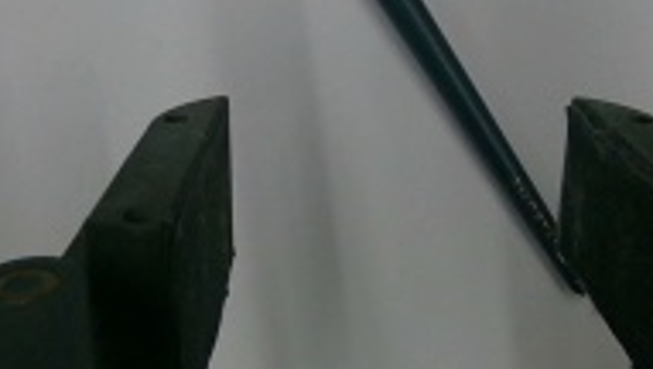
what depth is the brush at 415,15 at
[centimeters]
~15.2 cm
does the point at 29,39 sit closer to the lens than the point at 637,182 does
no
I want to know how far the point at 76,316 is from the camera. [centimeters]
~6.3 cm
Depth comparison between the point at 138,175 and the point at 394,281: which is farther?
the point at 394,281
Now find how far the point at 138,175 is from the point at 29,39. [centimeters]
~8.3 cm
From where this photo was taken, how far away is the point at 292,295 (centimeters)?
~16.6 cm
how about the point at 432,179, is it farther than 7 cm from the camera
yes
